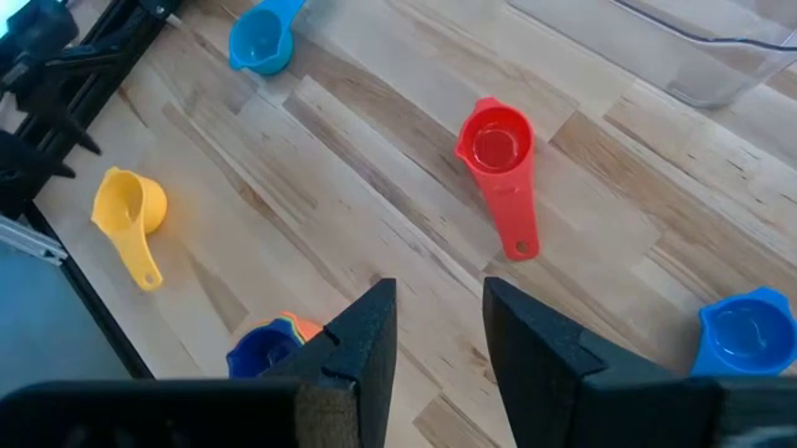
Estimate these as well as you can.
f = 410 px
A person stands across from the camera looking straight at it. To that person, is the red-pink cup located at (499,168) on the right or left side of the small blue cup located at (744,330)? right
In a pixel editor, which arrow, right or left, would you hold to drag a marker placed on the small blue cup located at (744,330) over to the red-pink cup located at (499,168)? left
